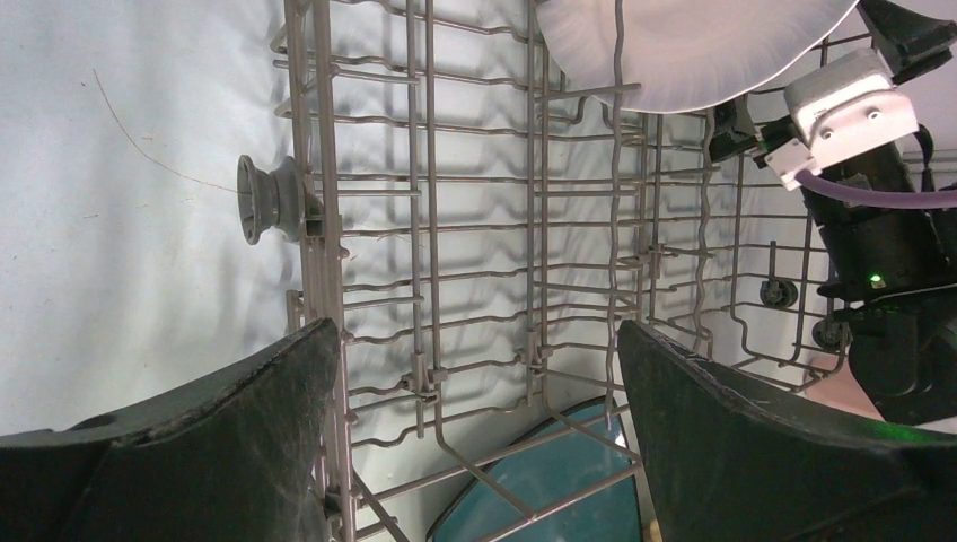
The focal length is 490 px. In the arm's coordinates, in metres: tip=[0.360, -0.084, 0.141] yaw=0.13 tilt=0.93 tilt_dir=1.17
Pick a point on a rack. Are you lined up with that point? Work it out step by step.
Rack: at (533, 217)
Spot straight below the gripper: (336, 280)
Gap right in the picture ≈ 0.130 m
Gap up in the picture ≈ 0.033 m
Picture right, in the arm's axes = (cos(yaw), sin(yaw)) = (cos(0.13), sin(0.13)) = (0.992, 0.130)
Picture up, in the arm's axes = (-sin(yaw), cos(yaw)) = (-0.130, 0.992)
Move = gap right × picture right + gap up × picture up = 0.130 × (0.992, 0.130) + 0.033 × (-0.130, 0.992) = (0.125, 0.050) m
Goal = tip + move = (0.360, -0.084) + (0.125, 0.050) = (0.485, -0.034) m
Length of the move = √(0.125² + 0.050²) = 0.135 m
Lined up (within 0.02 m)? 0.135 ≥ 0.02, so no
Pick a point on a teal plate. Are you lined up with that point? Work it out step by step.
Teal plate: at (550, 471)
Spot straight below the gripper: (336, 280)
Gap right in the picture ≈ 0.146 m
Gap up in the picture ≈ -0.147 m
Picture right, in the arm's axes = (cos(yaw), sin(yaw)) = (cos(0.13), sin(0.13)) = (0.992, 0.130)
Picture up, in the arm's axes = (-sin(yaw), cos(yaw)) = (-0.130, 0.992)
Move = gap right × picture right + gap up × picture up = 0.146 × (0.992, 0.130) + (-0.147) × (-0.130, 0.992) = (0.164, -0.127) m
Goal = tip + move = (0.360, -0.084) + (0.164, -0.127) = (0.524, -0.211) m
Length of the move = √(0.164² + (-0.127)²) = 0.207 m
Lined up (within 0.02 m)? 0.207 ≥ 0.02, so no
